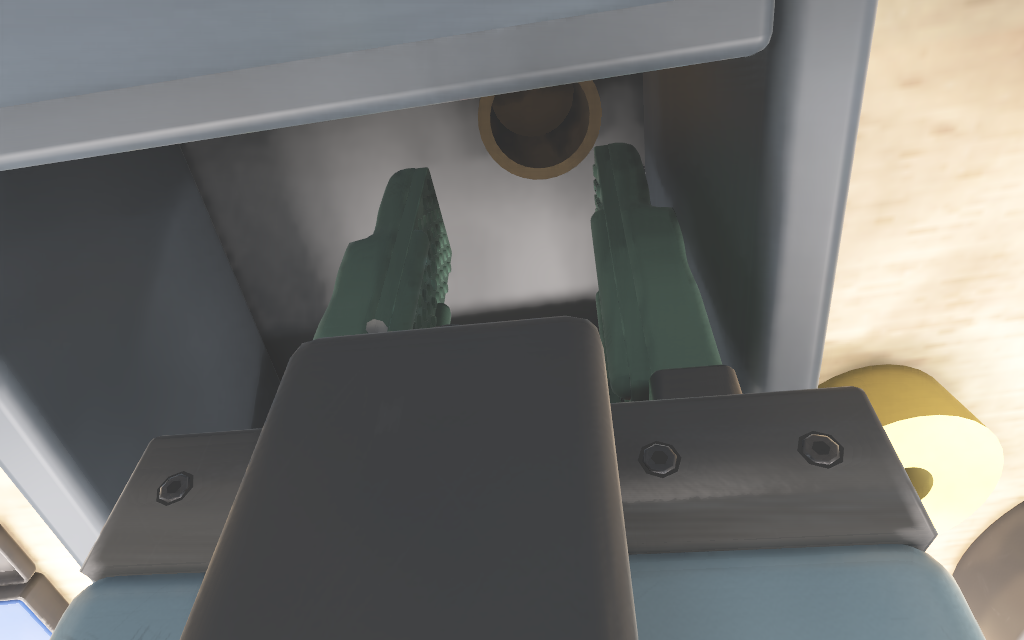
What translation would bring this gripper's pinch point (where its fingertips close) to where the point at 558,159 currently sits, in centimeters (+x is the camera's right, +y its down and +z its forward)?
(1.1, -1.2, 0.1)

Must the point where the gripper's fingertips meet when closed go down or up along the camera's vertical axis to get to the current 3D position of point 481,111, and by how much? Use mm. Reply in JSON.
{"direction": "up", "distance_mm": 21}

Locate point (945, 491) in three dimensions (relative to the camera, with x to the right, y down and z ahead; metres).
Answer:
(0.183, 0.072, 0.249)

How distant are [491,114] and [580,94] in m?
0.025

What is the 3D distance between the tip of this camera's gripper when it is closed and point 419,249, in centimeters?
4.0

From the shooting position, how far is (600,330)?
0.132 metres

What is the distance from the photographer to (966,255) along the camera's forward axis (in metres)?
0.231

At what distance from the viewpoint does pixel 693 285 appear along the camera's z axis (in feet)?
0.336

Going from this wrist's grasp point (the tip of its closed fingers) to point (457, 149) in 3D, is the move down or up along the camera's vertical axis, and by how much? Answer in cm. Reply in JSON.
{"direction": "up", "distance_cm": 2.3}

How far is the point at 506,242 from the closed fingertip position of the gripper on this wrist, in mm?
46

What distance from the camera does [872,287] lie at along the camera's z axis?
23.7 cm

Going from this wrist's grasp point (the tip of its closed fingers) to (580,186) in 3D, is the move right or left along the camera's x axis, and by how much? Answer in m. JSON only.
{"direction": "right", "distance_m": 0.021}

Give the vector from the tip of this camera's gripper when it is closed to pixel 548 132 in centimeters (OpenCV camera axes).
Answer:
(1.0, -2.7, 2.7)

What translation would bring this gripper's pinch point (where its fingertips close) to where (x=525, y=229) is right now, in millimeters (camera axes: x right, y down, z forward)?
(3, 0, 44)

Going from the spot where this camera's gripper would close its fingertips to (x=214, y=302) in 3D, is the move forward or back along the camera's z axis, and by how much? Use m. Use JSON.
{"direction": "forward", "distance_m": 0.031}

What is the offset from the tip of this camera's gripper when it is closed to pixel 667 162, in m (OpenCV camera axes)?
(0.040, -0.011, 0.001)

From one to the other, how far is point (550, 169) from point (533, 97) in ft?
0.118

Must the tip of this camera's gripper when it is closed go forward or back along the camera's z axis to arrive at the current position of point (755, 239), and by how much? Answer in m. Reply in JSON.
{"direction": "back", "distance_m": 0.052}

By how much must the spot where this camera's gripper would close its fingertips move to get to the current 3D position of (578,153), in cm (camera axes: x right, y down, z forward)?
(1.6, -1.2, -0.3)

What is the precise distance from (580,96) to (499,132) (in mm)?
24
